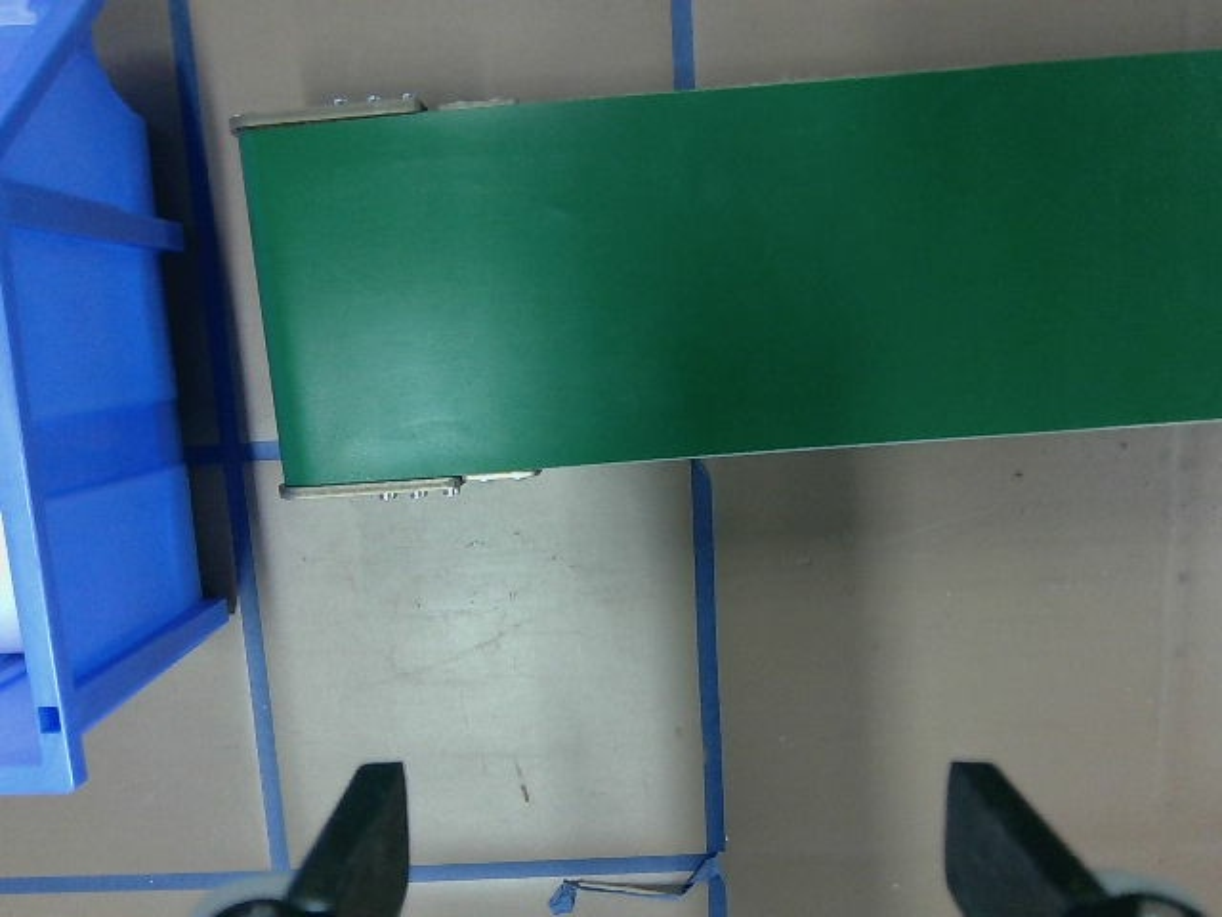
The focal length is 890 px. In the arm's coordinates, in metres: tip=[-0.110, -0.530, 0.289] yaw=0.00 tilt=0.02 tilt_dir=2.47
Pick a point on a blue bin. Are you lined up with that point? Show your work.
Blue bin: at (104, 602)
Going straight down, the gripper lands at: (654, 515)
Gap right in the picture ≈ -0.235 m
Gap up in the picture ≈ -0.019 m
Picture right, in the arm's axes = (cos(yaw), sin(yaw)) = (cos(0.00), sin(0.00)) = (1.000, 0.000)
Picture up, in the arm's axes = (-sin(yaw), cos(yaw)) = (0.000, 1.000)
Move = gap right * picture right + gap up * picture up = -0.235 * (1.000, 0.000) + (-0.019) * (0.000, 1.000) = (-0.235, -0.019) m
Target = tip + move = (-0.110, -0.530) + (-0.235, -0.019) = (-0.345, -0.549) m
Length of the move = sqrt((-0.235)^2 + (-0.019)^2) = 0.236 m
Lined up (within 0.02 m)? 0.236 >= 0.02, so no
